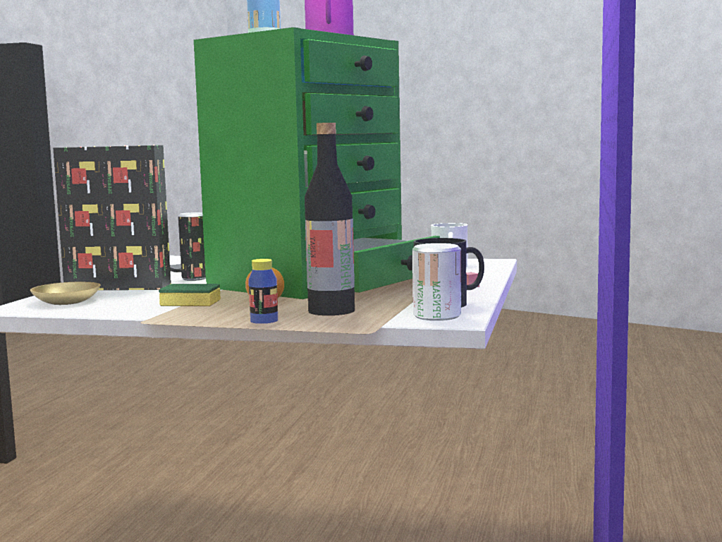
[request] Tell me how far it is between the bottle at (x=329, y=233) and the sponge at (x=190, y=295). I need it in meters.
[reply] Straight line: 0.29 meters.
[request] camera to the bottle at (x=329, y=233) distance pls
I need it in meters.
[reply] 1.35 meters.
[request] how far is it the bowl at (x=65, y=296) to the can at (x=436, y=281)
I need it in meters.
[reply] Approximately 0.65 meters.
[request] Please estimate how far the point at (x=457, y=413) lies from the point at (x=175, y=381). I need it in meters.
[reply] The distance is about 1.15 meters.
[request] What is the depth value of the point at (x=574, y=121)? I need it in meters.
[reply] I'd say 4.23 meters.
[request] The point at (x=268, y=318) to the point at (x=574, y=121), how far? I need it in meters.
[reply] Estimated: 3.25 meters.
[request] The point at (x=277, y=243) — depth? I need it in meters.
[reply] 1.53 meters or so.
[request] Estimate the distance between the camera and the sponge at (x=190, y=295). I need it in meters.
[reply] 1.47 meters or so.
